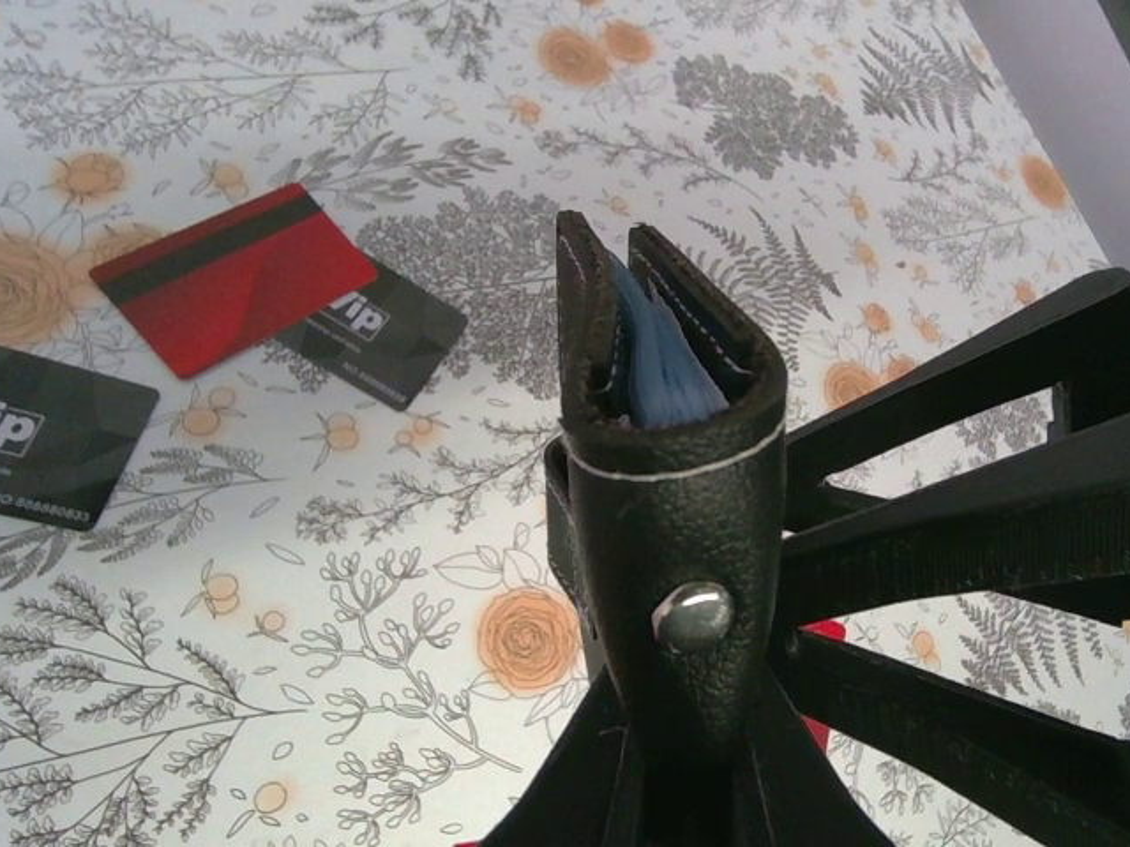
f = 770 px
<question>Which way should I slide the picture under the crop box to centre the red card near x=228, y=281, left or right?
1: right
2: left</question>
<answer>1</answer>
<question>Was the camera aimed too far left to have the black card near x=36, y=422 centred?
1: yes
2: no</question>
<answer>2</answer>
<question>Does the right half of the photo contain less or more of the black card near x=36, y=422 than the left half?
1: less
2: more</question>
<answer>1</answer>
<question>If the photo were a map with north at the top, would the black card near x=36, y=422 be south of the red card near x=228, y=281?
1: no
2: yes</question>
<answer>2</answer>
